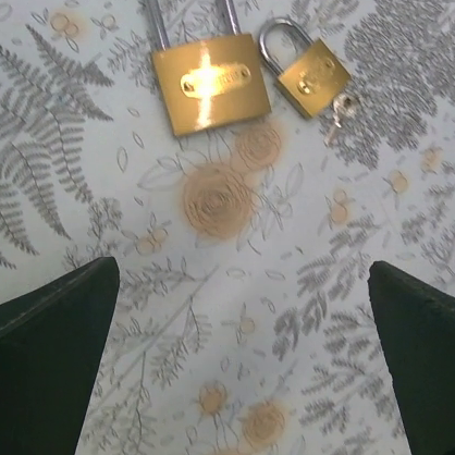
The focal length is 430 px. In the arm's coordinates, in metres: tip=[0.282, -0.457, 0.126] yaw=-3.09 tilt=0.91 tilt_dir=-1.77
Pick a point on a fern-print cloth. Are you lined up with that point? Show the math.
Fern-print cloth: at (244, 367)
Going straight down, the gripper lands at: (190, 248)
Gap right in the image ~ 0.033 m
Gap up in the image ~ -0.073 m
Image right, in the arm's axes = (cos(yaw), sin(yaw)) = (cos(-3.09), sin(-3.09)) = (-0.999, -0.052)
Image up, in the arm's axes = (-sin(yaw), cos(yaw)) = (0.052, -0.999)
Move = gap right * image right + gap up * image up = 0.033 * (-0.999, -0.052) + (-0.073) * (0.052, -0.999) = (-0.037, 0.071) m
Target = tip + move = (0.282, -0.457) + (-0.037, 0.071) = (0.245, -0.386) m
Distance to move = sqrt((-0.037)**2 + 0.071**2) = 0.080 m
Lined up (within 0.02 m)? 0.080 >= 0.02, so no
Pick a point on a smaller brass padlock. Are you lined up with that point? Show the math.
Smaller brass padlock: at (316, 77)
Going straight down, the gripper lands at: (190, 248)
Gap right in the image ~ 0.068 m
Gap up in the image ~ 0.099 m
Image right, in the arm's axes = (cos(yaw), sin(yaw)) = (cos(-3.09), sin(-3.09)) = (-0.999, -0.052)
Image up, in the arm's axes = (-sin(yaw), cos(yaw)) = (0.052, -0.999)
Move = gap right * image right + gap up * image up = 0.068 * (-0.999, -0.052) + 0.099 * (0.052, -0.999) = (-0.063, -0.102) m
Target = tip + move = (0.282, -0.457) + (-0.063, -0.102) = (0.219, -0.559) m
Distance to move = sqrt((-0.063)**2 + (-0.102)**2) = 0.120 m
Lined up (within 0.02 m)? 0.120 >= 0.02, so no
